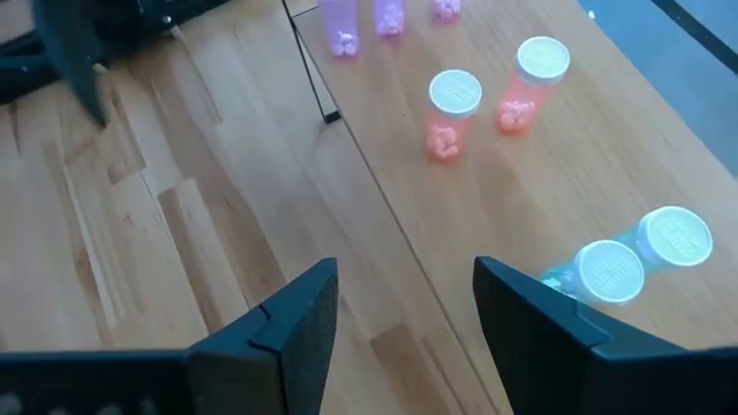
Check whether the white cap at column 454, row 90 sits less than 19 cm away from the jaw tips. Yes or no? yes
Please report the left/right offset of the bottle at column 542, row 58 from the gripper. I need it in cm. right 7.4
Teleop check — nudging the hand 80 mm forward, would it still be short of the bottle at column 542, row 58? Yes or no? yes
